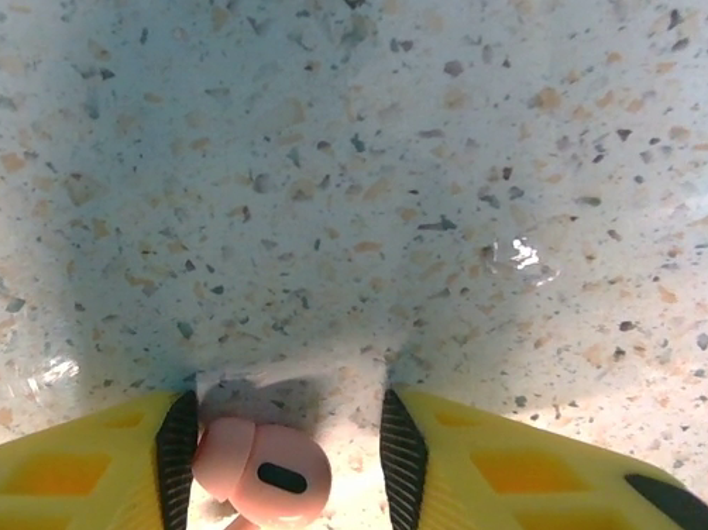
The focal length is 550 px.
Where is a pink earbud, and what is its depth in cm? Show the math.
Pixel: (267, 468)
Edges: (203, 488), (327, 460)
Apparent size = sqrt((327 - 203)**2 + (488 - 460)**2) = 127 px
Physical size ~ 2.1 cm
Distance = focal length * physical size / apparent size = 550 * 2.1 / 127 = 9.1 cm
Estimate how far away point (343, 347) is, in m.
0.09
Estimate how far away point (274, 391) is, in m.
0.09
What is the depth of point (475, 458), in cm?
6.8
